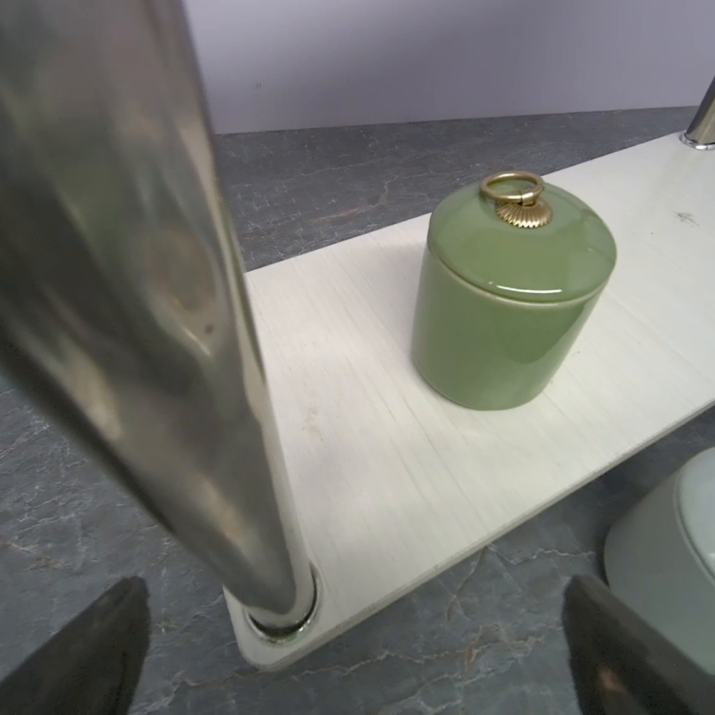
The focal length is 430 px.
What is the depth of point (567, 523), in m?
0.24
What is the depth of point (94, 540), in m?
0.24
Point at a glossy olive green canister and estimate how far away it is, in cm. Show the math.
Location: (523, 251)
Edges: (426, 251), (578, 333)
Size in pixels = √((578 - 426)² + (333 - 251)²) = 173 px
True size ≈ 6.8 cm
Distance from the camera = focal length · true size / size in pixels = 430 · 6.8 / 173 = 16.9 cm
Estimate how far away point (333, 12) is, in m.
0.48
